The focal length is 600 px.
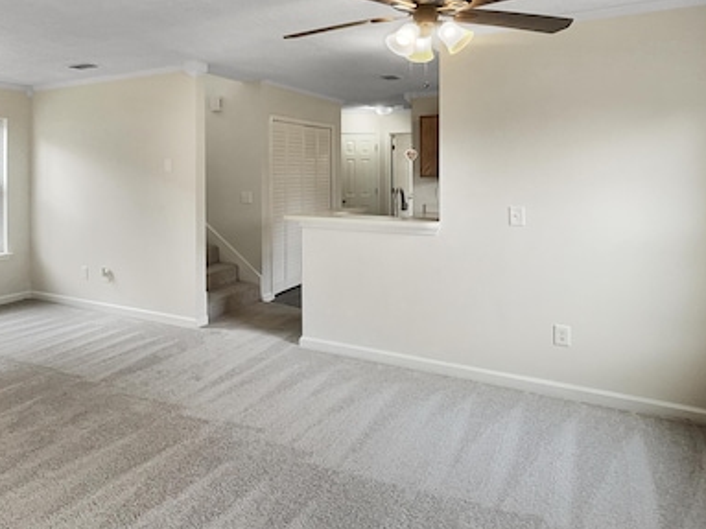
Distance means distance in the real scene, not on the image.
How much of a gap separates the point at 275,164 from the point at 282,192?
35 centimetres

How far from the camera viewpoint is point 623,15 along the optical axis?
364 cm

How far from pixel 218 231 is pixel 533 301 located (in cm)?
387

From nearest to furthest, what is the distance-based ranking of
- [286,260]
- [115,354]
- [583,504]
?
[583,504] < [115,354] < [286,260]

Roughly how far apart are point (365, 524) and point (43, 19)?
3.35 meters

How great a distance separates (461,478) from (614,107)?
228 centimetres

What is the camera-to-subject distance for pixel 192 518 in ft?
7.61

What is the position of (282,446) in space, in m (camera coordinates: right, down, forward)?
(-0.36, 0.93, 3.01)

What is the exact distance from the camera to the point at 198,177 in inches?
205

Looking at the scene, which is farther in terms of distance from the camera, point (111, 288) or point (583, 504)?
point (111, 288)

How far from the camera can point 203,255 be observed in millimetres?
5331

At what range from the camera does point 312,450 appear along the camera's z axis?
2.99 metres

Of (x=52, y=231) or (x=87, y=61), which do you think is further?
(x=52, y=231)

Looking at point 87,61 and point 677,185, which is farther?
point 87,61

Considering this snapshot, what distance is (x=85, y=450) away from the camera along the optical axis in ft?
9.30

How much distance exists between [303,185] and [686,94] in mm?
4312

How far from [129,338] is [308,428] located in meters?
2.35

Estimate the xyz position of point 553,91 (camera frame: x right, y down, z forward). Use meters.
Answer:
(1.17, -1.03, 3.83)

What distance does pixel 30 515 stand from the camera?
2.25 metres

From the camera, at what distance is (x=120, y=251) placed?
5.67m

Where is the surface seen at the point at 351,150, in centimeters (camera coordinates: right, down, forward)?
(-7, -176, 945)

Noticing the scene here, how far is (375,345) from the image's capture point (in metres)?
4.54

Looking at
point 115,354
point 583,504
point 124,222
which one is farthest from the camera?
point 124,222
